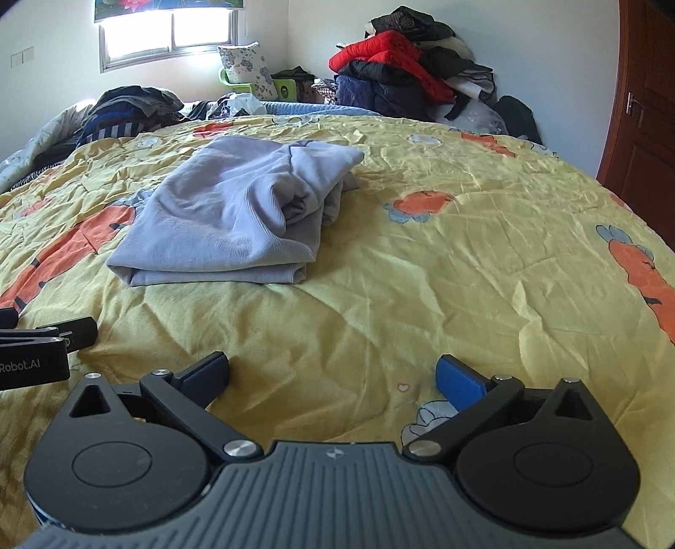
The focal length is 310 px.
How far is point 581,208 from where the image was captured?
0.324 m

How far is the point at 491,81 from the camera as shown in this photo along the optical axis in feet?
4.791

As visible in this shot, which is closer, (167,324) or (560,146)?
(167,324)

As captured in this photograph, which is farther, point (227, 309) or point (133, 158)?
point (133, 158)

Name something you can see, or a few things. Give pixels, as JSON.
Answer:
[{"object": "garment", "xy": [236, 210]}]

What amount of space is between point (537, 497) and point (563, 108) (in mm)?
2158

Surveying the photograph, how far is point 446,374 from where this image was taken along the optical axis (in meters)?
0.125

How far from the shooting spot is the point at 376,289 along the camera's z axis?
0.190 m

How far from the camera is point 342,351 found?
154mm

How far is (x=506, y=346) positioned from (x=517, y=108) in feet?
6.373

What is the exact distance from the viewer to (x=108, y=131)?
58.6 centimetres

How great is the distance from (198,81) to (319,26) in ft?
3.654

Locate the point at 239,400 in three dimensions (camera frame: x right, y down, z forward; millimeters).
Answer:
(-42, 53, 132)

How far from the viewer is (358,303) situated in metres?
0.180

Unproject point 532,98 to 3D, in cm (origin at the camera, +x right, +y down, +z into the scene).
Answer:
(123.2, -113.6, 139.6)

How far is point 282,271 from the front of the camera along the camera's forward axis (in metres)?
0.192

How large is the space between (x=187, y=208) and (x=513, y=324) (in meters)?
0.241

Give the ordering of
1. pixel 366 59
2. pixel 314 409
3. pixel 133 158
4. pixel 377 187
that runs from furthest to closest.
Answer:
pixel 366 59, pixel 133 158, pixel 377 187, pixel 314 409
